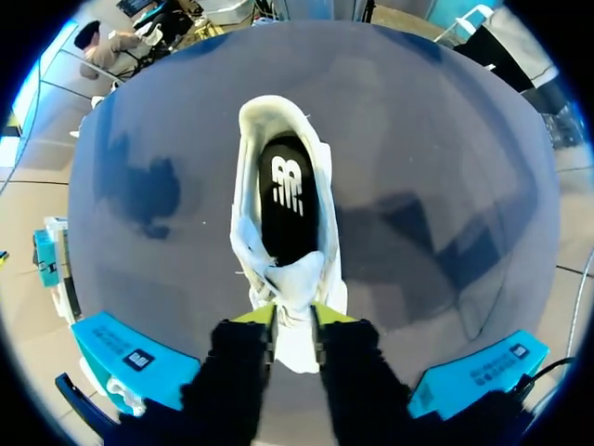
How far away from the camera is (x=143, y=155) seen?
26.0cm

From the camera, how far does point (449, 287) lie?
21.1 cm

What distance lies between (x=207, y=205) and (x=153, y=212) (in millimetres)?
114

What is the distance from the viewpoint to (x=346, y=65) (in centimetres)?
21.4

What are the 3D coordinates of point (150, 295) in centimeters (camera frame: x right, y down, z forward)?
(-26.4, 12.3, 27.1)

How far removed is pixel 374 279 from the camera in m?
0.225

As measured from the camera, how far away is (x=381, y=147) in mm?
217

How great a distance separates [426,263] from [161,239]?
389mm

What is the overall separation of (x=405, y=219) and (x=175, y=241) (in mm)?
320

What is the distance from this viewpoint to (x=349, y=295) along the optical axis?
0.230m

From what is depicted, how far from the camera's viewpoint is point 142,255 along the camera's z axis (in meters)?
0.268

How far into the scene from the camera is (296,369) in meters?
0.189

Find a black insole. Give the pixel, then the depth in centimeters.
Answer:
[286,190], 19.1 centimeters

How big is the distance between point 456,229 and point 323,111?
243 millimetres

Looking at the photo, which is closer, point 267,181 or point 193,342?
point 267,181

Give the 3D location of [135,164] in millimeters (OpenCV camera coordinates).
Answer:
(-298, -117, 263)

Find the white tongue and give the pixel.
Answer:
(295, 280)

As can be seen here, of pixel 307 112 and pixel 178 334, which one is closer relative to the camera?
pixel 307 112

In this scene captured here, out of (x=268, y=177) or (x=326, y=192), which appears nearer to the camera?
(x=326, y=192)
